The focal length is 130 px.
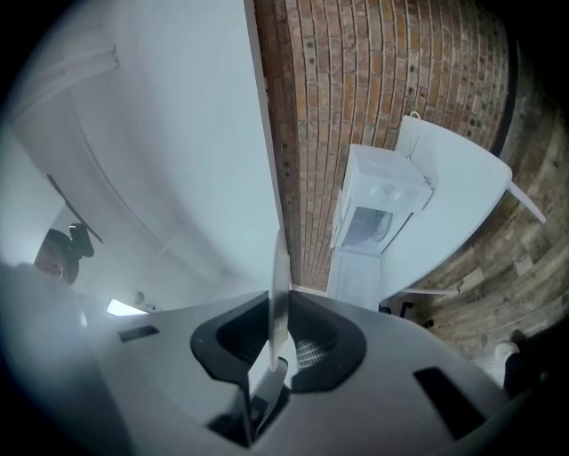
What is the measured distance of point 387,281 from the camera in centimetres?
48.0

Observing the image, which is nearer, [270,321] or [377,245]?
[270,321]

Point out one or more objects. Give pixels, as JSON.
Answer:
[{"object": "plate", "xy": [277, 266]}]

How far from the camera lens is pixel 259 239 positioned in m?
1.351

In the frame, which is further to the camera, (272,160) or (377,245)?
(272,160)

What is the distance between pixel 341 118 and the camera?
0.541 m

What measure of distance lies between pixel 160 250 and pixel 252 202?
72.15 inches

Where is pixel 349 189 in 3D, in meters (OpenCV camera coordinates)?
(0.236, -0.135, 0.450)

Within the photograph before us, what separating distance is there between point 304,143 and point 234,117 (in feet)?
1.335

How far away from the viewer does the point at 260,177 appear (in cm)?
79.5

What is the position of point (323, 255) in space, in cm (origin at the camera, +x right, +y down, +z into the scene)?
(44.2, 32.8, 149.5)

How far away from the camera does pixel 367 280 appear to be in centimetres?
55.2

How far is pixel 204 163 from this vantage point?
0.800 meters

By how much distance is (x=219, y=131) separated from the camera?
24.05 inches

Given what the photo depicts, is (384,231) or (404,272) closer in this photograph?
(404,272)

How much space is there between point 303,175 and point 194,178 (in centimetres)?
87.0

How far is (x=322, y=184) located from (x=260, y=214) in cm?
51.9

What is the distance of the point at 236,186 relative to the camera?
89.5 centimetres
